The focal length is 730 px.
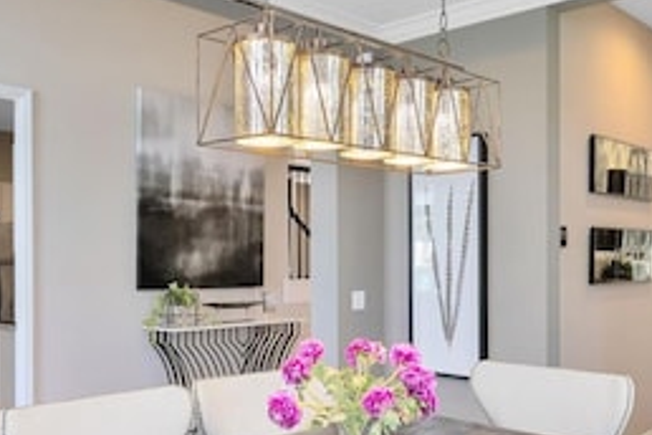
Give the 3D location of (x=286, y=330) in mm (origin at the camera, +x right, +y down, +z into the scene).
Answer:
(-307, 875, 5589)

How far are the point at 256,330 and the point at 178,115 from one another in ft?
5.38

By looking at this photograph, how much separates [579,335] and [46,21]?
3.66 meters

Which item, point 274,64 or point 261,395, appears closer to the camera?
point 274,64

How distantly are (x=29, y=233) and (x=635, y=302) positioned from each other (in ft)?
12.8

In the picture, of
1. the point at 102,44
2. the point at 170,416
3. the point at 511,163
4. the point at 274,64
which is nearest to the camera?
the point at 274,64

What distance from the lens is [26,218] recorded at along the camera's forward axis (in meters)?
4.32

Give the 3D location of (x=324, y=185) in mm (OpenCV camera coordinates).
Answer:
(-13, -177, 4347)

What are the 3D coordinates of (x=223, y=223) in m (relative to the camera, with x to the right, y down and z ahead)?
(-0.76, 0.06, 5.39)

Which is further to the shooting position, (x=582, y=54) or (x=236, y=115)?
(x=582, y=54)

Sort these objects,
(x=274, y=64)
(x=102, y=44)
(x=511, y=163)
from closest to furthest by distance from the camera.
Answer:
(x=274, y=64) < (x=511, y=163) < (x=102, y=44)

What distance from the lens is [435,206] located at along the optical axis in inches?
167

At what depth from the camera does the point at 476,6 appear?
4.02m

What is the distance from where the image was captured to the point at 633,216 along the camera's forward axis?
4899mm

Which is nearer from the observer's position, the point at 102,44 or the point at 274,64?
the point at 274,64

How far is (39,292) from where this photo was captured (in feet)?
14.3

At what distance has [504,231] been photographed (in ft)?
13.3

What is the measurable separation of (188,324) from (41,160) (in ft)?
4.56

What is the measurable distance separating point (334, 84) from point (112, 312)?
3.21m

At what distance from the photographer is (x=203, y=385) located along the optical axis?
8.10ft

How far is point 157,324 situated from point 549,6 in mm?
3018

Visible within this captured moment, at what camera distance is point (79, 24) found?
4.66 metres

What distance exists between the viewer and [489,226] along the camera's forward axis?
411 centimetres
